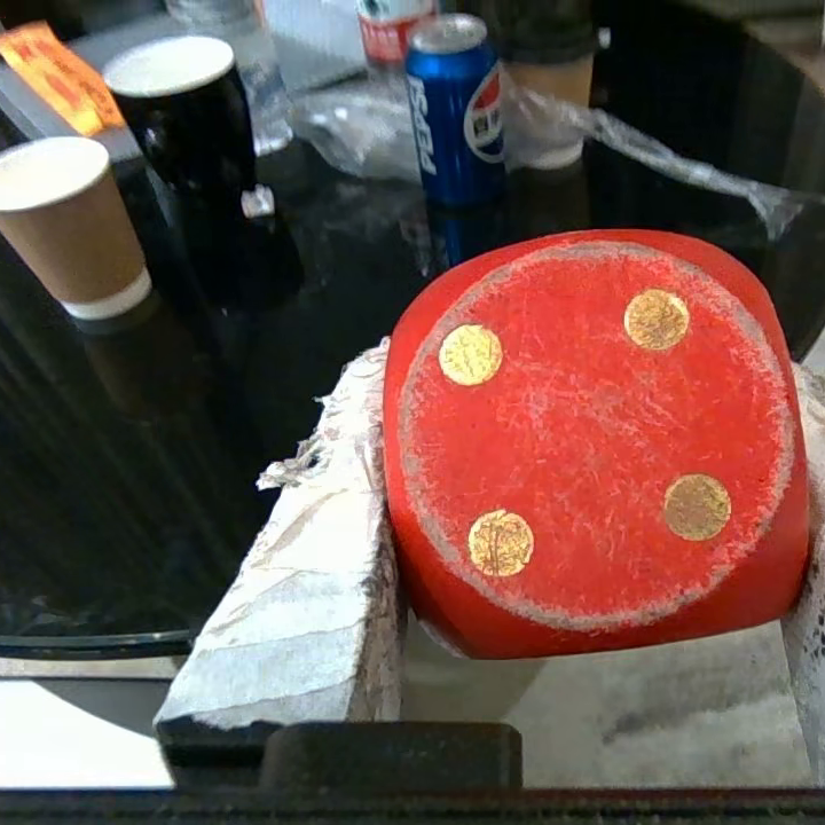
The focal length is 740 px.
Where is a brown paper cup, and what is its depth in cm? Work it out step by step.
Location: (42, 187)
Opposite edges: (26, 261), (115, 185)
Apparent size = √((115 - 26)² + (261 - 185)²) = 117 px
Real size ≈ 6.9 cm
Depth = focal length · real size / apparent size = 740 · 6.9 / 117 = 43.6 cm
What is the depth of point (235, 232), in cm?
54.9
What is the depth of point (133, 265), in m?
0.49
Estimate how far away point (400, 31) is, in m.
0.57
